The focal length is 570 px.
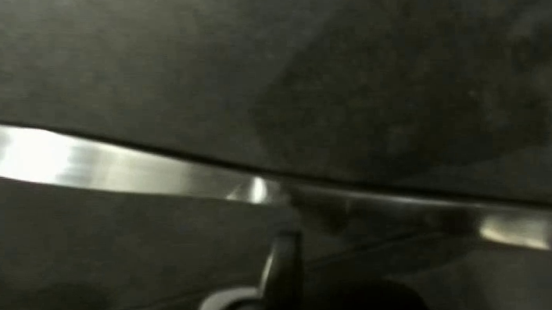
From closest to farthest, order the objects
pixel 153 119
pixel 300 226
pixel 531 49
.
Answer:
pixel 531 49
pixel 153 119
pixel 300 226

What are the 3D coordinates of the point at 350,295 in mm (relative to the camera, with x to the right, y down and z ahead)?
(25, 48, 190)

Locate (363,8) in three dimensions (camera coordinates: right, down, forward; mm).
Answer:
(18, -31, 120)

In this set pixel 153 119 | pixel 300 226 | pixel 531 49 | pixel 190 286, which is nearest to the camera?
pixel 531 49

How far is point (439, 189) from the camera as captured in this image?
0.155 metres

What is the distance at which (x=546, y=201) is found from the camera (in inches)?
6.12

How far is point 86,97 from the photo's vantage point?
14.2 centimetres

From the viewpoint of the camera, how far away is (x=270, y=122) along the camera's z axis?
143mm

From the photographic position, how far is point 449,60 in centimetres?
12.6

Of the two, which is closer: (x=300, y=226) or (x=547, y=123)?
(x=547, y=123)

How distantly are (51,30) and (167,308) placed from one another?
0.108 metres

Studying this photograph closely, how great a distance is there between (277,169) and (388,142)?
30 millimetres

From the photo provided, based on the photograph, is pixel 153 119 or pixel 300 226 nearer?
pixel 153 119

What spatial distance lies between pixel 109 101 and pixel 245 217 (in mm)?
49

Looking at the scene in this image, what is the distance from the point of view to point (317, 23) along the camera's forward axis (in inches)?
4.85

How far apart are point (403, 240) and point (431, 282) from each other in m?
0.025

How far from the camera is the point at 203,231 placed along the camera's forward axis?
0.173 m

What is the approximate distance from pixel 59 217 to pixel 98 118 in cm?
4.2

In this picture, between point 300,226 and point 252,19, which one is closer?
point 252,19

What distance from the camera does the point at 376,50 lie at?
0.126m

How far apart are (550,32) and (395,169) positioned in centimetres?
5.2

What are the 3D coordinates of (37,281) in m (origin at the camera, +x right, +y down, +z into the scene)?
(-0.076, 0.041, 0.196)

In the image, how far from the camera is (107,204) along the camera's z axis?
168 mm
